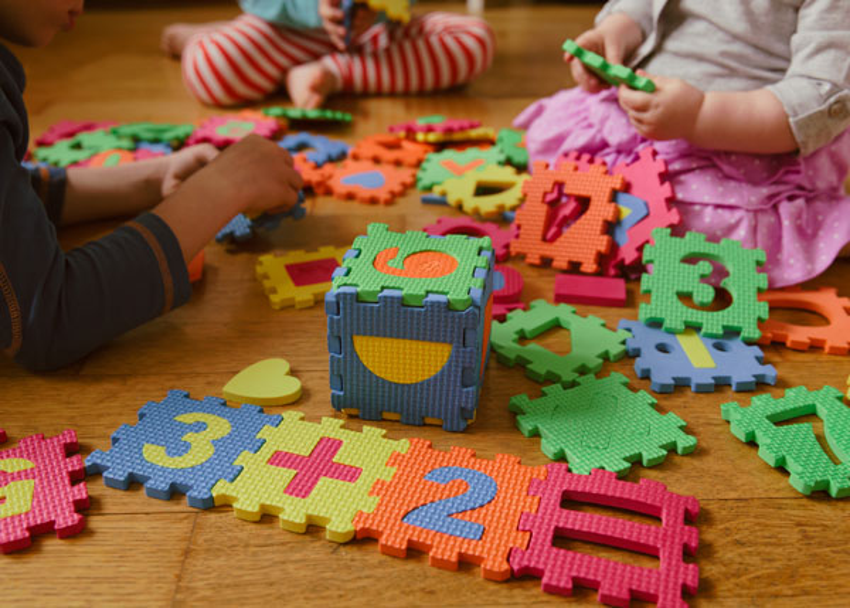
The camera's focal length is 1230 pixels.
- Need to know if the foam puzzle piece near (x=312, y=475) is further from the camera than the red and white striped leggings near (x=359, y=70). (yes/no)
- No
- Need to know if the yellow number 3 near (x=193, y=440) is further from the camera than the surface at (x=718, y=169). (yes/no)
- No
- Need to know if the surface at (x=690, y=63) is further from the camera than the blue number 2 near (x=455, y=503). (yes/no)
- Yes
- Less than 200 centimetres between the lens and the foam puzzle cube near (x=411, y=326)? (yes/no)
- Yes
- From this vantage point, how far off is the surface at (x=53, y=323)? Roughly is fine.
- Around 97 centimetres
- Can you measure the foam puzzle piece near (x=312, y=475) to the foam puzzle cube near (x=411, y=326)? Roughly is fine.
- Around 13 centimetres
